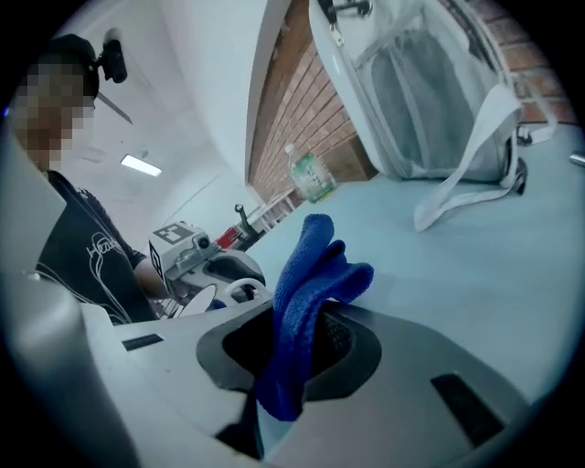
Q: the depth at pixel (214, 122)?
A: approximately 151.4 cm
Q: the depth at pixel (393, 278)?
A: approximately 11.3 cm
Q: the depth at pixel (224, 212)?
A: approximately 370.0 cm
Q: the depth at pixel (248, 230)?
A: approximately 250.0 cm
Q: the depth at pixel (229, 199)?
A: approximately 367.0 cm
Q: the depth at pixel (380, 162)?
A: approximately 21.7 cm
